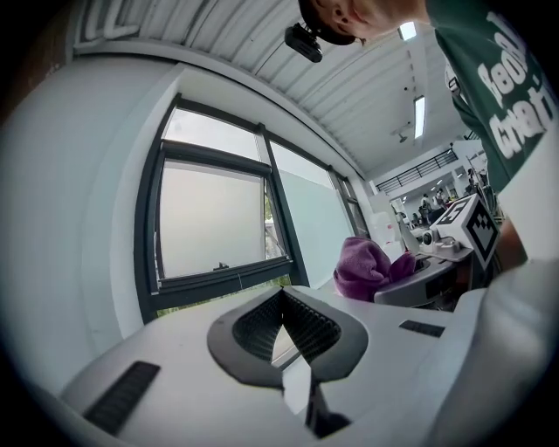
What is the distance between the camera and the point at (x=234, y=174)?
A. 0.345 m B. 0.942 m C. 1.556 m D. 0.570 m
B. 0.942 m
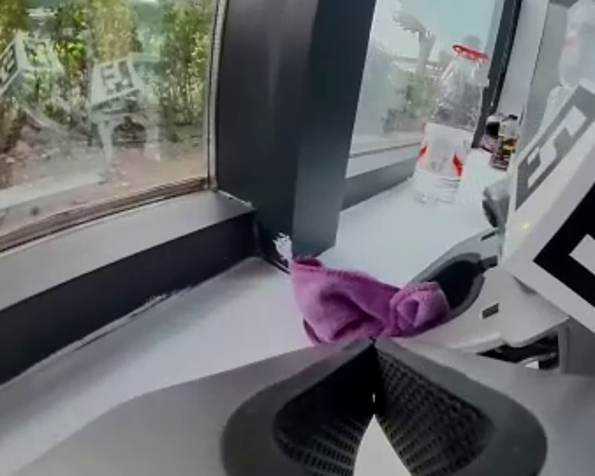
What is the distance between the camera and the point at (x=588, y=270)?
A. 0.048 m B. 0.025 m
A. 0.048 m
